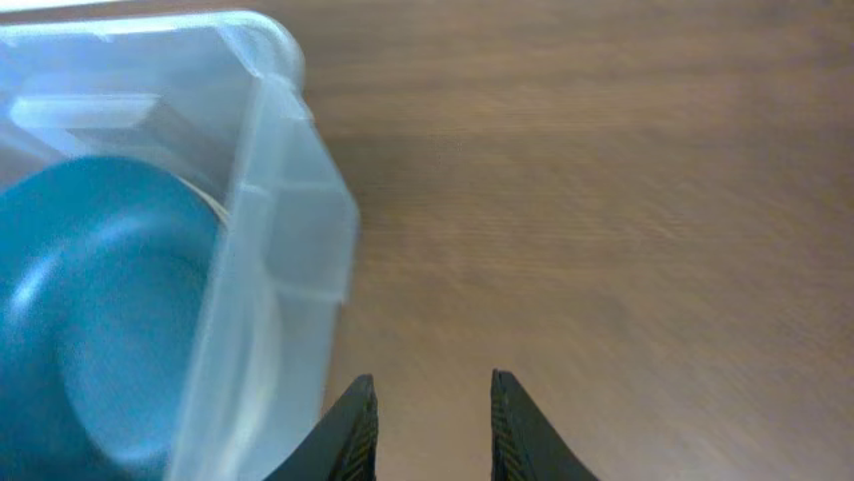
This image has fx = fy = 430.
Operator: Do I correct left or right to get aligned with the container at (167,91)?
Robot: left
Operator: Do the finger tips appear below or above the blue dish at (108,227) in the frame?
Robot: below
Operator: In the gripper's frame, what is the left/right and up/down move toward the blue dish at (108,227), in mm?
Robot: left by 193, down by 31
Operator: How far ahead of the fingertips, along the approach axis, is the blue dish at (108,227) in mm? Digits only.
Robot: 168
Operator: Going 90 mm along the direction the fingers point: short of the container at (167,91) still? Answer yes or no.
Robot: yes
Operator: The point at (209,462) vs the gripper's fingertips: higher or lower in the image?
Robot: lower
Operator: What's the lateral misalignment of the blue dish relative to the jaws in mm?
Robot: left by 193
